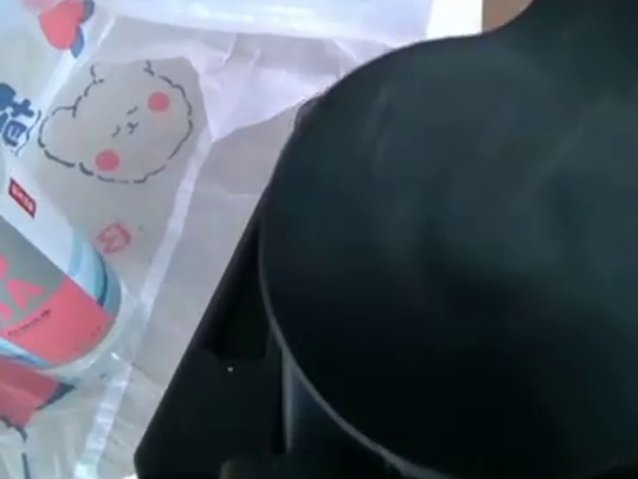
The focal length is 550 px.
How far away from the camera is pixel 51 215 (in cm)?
19.5

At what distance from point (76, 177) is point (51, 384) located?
0.114 m

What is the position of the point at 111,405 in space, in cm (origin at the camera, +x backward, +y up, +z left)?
(-27.8, -8.3, 10.3)

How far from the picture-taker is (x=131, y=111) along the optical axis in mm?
331

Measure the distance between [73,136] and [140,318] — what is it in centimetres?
11.3

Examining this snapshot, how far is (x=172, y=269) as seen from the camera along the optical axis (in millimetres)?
307

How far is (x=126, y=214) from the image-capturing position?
1.039 ft

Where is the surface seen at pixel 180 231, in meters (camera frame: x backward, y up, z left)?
(-0.316, 0.005, 0.079)

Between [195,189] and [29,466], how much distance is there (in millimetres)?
163

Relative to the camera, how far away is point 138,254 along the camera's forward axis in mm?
310

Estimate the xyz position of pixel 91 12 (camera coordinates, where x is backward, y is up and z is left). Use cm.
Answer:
(-28.0, 11.7, 11.7)

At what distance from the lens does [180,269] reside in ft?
1.009

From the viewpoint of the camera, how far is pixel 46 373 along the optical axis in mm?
257

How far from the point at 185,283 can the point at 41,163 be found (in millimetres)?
106

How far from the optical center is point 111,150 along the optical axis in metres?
0.325

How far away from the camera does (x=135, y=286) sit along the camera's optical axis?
303mm
